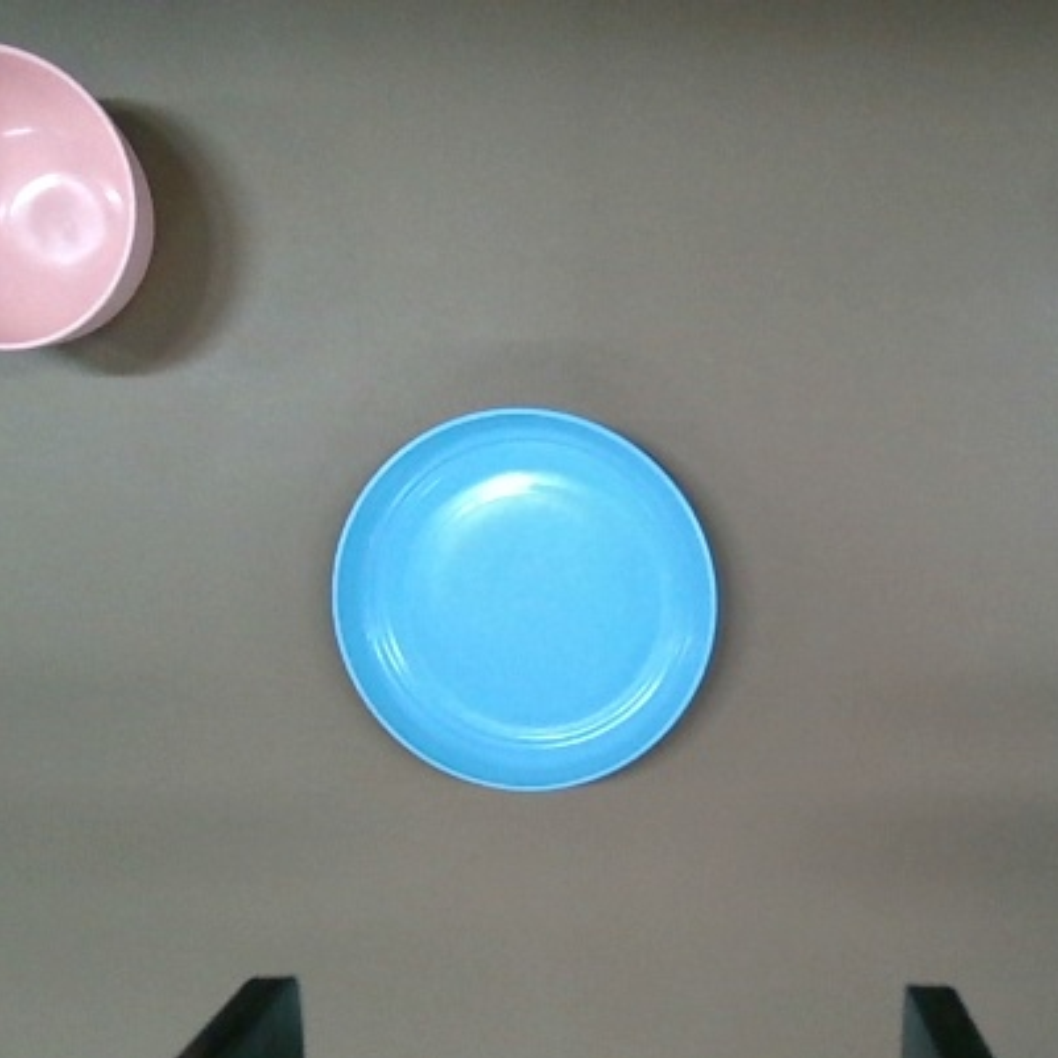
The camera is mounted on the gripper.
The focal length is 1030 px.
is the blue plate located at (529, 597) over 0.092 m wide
yes
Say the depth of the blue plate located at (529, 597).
Maybe 0.54 m.
